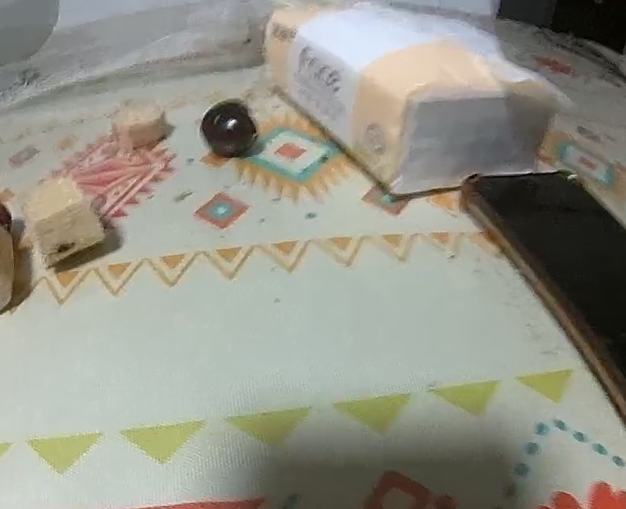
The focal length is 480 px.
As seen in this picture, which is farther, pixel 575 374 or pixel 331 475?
pixel 575 374

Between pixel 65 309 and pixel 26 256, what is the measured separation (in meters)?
0.043

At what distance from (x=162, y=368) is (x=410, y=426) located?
7.6 centimetres

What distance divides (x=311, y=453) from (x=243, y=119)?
0.157 meters

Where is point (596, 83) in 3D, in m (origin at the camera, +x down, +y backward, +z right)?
(-0.201, -0.423, 0.293)

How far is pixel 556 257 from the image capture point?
6.74 inches

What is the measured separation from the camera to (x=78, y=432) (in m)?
0.120

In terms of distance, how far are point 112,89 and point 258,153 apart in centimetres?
15.1

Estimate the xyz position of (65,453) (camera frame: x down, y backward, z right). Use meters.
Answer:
(0.053, -0.115, -0.071)

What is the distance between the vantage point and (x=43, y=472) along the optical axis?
0.109 metres

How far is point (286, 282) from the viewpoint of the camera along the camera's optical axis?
0.168 m

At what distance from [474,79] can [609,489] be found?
15.7cm

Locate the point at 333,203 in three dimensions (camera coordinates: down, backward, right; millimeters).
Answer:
(-22, -204, 9)

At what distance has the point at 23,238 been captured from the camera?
0.186m

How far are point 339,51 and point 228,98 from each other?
0.330ft

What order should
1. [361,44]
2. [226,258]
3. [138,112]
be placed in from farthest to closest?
[138,112]
[361,44]
[226,258]

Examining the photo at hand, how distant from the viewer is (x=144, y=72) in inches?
12.15

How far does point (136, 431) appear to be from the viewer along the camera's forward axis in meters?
0.122

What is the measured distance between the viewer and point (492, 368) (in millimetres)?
145

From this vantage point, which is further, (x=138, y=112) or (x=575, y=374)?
(x=138, y=112)

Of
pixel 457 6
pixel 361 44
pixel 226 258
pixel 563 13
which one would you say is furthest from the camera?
pixel 563 13

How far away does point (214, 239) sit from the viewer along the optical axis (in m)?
0.184

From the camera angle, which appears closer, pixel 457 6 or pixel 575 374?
pixel 575 374
